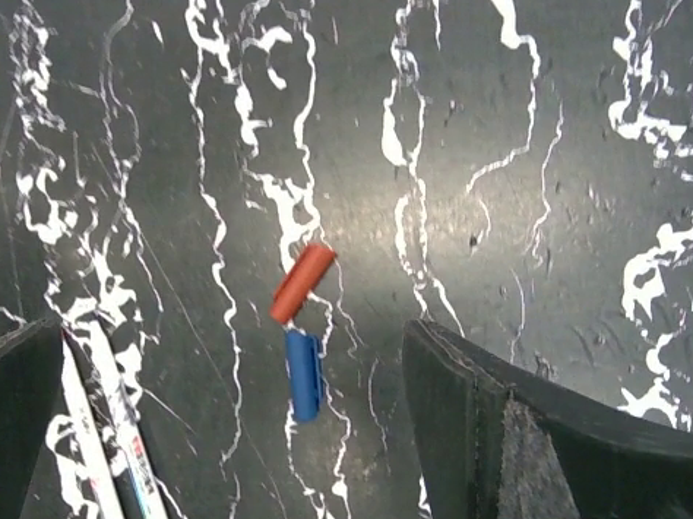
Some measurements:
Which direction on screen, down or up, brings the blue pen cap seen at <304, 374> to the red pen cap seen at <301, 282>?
up
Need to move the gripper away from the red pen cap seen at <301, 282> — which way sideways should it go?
left
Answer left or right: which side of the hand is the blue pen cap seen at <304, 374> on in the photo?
right
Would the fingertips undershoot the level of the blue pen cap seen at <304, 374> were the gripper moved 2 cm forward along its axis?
Yes.
